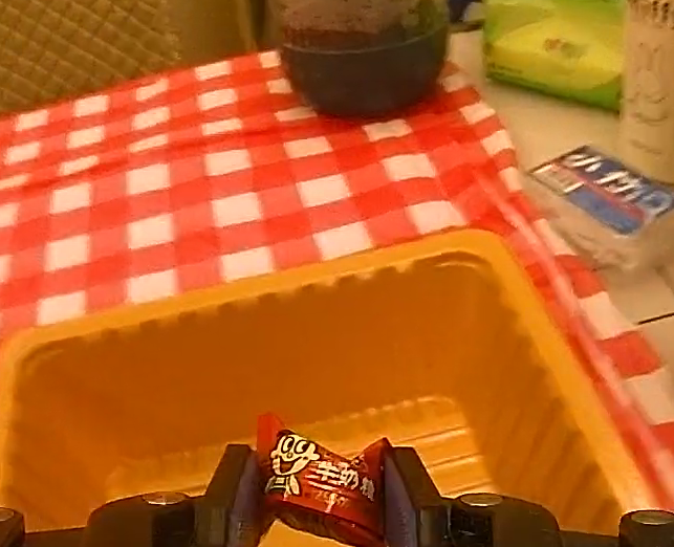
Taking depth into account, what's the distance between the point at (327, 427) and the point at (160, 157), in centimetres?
28.1 centimetres
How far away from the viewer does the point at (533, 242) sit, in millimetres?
402 millimetres
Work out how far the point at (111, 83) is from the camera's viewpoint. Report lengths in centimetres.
120.9 centimetres
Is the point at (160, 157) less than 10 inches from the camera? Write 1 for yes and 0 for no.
0
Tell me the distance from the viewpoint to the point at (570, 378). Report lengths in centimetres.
25.8 centimetres
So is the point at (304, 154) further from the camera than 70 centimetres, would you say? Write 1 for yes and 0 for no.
0
